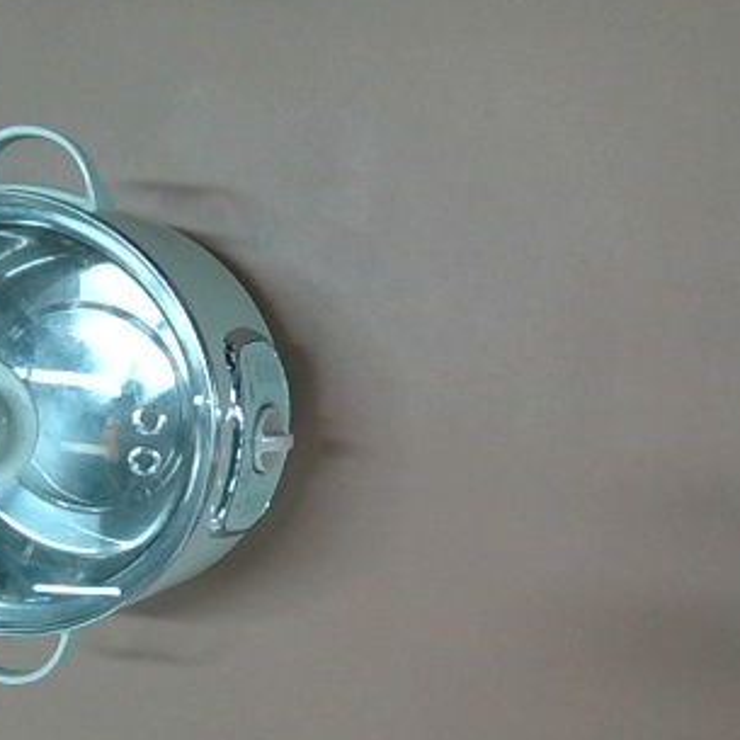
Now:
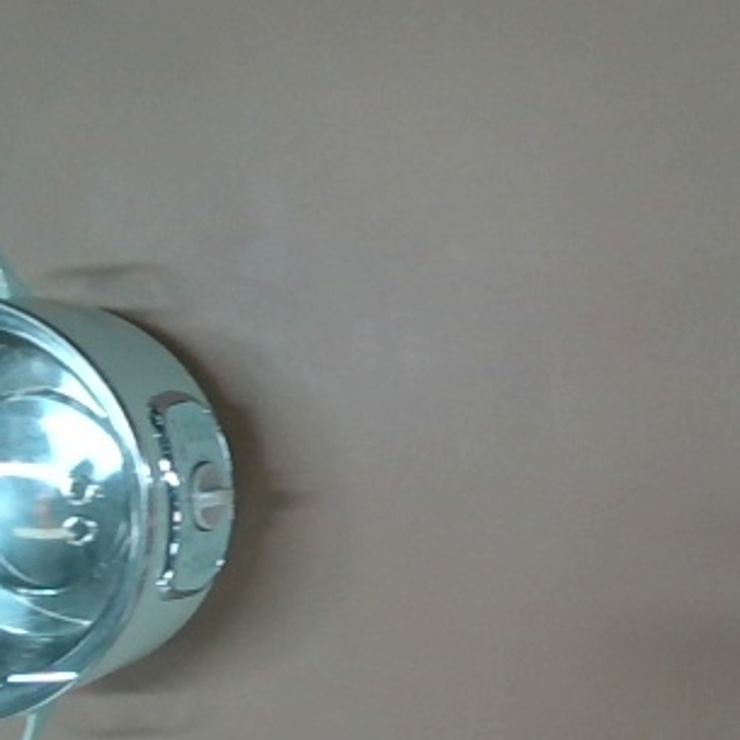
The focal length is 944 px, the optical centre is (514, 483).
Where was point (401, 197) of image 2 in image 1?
[496, 161]
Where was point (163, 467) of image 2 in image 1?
[231, 404]
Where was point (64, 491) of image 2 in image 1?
[113, 409]
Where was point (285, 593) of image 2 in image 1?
[321, 540]
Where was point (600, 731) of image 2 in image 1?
[612, 718]
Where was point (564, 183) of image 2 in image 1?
[663, 172]
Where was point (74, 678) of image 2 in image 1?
[108, 600]
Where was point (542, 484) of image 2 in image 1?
[594, 470]
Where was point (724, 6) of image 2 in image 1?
out of view
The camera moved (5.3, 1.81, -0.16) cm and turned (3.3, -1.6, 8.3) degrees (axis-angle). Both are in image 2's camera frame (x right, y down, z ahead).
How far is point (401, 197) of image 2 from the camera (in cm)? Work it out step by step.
In image 1: (496, 161)
Lens distortion: small
Without the rotation = (496, 161) rotated by (-3.3, 1.6, -8.3) degrees = (481, 225)
Disparity in x = 481 - 401 = 80 px
Pixels from centre = 481 - 514 = -33 px
Depth = (focal length * move right - pixels from centre * move ahead) / disparity = (944 * 5.3 - (-33) * (-0.16)) / 80 = (5003.2 - 5.28) / 80 = 4997.92 / 80 = 62.5 cm
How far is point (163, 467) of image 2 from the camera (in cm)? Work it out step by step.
In image 1: (231, 404)
Lens distortion: small
Without the rotation = (231, 404) rotated by (-3.3, 1.6, -8.3) degrees = (256, 498)
Disparity in x = 256 - 163 = 93 px
Pixels from centre = 256 - 514 = -258 px
Depth = (focal length * move right - pixels from centre * move ahead) / disparity = (944 * 5.3 - (-258) * (-0.16)) / 93 = (5003.2 - 41.28) / 93 = 4961.92 / 93 = 53.4 cm
